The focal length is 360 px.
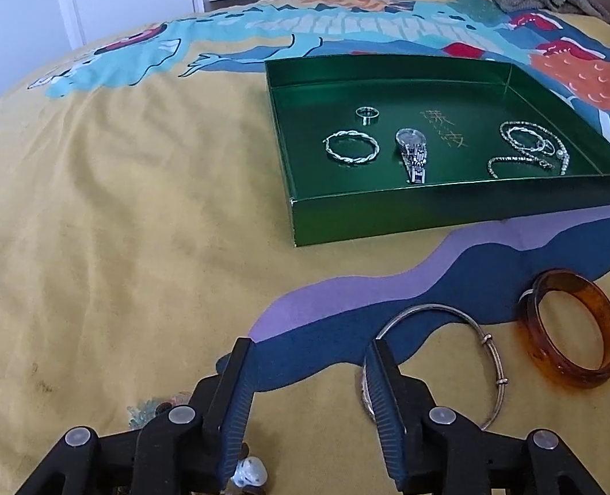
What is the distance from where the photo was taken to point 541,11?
1.735ft

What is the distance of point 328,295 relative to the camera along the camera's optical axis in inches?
6.94

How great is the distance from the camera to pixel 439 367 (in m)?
0.149

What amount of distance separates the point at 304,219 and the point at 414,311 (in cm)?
7.3

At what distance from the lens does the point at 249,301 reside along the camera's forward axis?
17.7cm

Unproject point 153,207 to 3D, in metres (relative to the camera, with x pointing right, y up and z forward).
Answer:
(-0.105, 0.028, 0.229)

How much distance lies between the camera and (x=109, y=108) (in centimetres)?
34.8

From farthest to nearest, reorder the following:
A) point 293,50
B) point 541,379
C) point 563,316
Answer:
point 293,50 > point 563,316 > point 541,379

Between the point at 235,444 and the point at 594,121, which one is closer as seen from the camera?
the point at 235,444

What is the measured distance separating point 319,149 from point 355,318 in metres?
0.142

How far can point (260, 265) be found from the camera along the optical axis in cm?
19.1

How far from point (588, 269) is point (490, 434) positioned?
0.595 ft

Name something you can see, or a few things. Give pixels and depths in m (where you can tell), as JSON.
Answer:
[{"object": "silver bangle", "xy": [435, 363]}, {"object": "yellow bedspread", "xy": [72, 237], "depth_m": 0.213}]

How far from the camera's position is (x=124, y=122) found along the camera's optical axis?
1.046ft

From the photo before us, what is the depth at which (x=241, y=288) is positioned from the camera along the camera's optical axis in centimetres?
18.3

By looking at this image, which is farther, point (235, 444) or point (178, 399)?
point (178, 399)

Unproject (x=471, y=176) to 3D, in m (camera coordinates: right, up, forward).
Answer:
(0.121, 0.052, 0.235)

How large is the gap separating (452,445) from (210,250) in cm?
16.7
